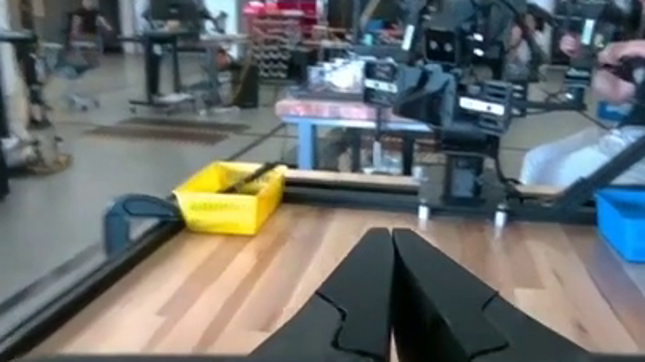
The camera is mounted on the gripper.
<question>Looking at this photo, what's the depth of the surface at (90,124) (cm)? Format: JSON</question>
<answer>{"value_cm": 520.6}</answer>
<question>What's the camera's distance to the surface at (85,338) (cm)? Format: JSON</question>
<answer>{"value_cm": 46.0}</answer>
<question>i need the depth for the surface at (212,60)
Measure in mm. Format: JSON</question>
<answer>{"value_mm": 5247}</answer>
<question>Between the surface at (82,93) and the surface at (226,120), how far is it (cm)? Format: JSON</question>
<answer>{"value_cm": 160.9}</answer>
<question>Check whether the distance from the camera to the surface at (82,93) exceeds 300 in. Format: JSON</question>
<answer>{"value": false}</answer>
